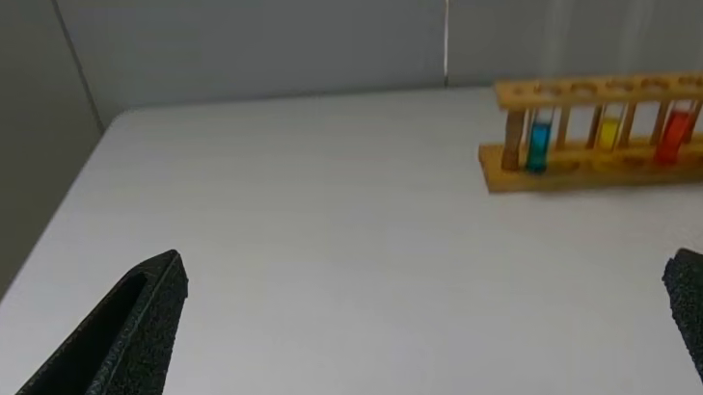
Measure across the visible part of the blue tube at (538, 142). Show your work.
Actual size ≈ 4.5 cm
Edge pixels: (535, 172), (541, 121)
Apparent size = √((541 − 535)² + (172 − 121)²) = 51 px
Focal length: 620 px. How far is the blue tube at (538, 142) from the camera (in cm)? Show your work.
Distance = focal length × actual size ÷ apparent size = 620 × 4.5 ÷ 51 = 54.7 cm
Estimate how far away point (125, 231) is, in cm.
52.6
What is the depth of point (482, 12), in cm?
66.4
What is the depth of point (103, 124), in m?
0.74
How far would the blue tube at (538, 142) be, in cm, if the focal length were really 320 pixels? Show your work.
Distance = focal length × actual size ÷ apparent size = 320 × 4.5 ÷ 51 = 28.2 cm
